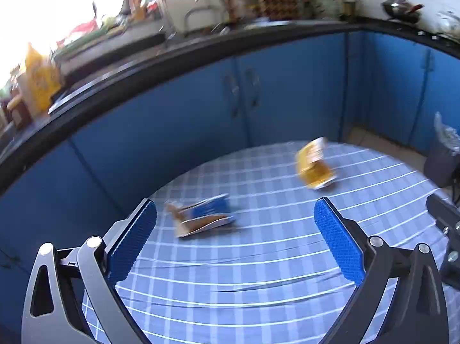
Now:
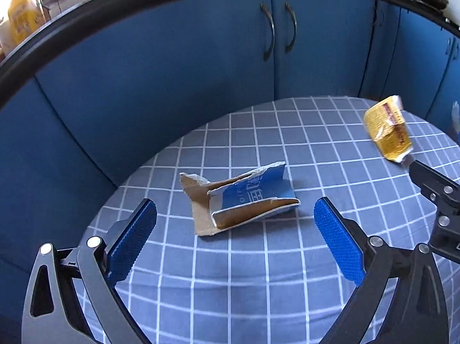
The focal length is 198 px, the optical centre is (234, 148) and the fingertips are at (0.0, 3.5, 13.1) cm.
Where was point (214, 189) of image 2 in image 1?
[185, 210]
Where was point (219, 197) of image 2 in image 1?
[188, 215]
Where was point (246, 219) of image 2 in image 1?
[201, 226]
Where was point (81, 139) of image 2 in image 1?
[103, 182]
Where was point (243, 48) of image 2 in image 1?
[215, 111]
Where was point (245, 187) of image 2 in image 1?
[203, 210]
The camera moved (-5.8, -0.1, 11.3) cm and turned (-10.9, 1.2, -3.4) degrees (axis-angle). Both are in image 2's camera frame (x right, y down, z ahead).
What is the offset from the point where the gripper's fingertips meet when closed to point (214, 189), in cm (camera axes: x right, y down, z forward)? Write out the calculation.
In image 1: (185, 210)
Lens distortion: too large to triangulate
Depth by eye ~ 13.9 cm
Right of the camera = (x - centre x) * depth / focal length = (214 - 234) * 13.9 / 198 = -1.4 cm
Down from the camera = (y - centre y) * depth / focal length = (189 - 148) * 13.9 / 198 = 2.9 cm
From the fingertips = (right, down, depth) - fingertips = (-1.4, 2.9, 13.9) - (0.0, 3.5, 13.1) = (-1.4, -0.6, 0.8) cm
If I closed now, would that point be between the fingertips? maybe
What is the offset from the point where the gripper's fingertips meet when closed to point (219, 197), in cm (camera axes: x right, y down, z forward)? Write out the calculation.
In image 1: (188, 215)
Lens distortion: too large to triangulate
Depth by eye ~ 14.6 cm
Right of the camera = (x - centre x) * depth / focal length = (219 - 234) * 14.6 / 198 = -1.1 cm
Down from the camera = (y - centre y) * depth / focal length = (197 - 148) * 14.6 / 198 = 3.6 cm
From the fingertips = (right, down, depth) - fingertips = (-1.1, 3.6, 14.6) - (0.0, 3.5, 13.1) = (-1.1, 0.1, 1.5) cm
If I closed now, would that point be between the fingertips? maybe
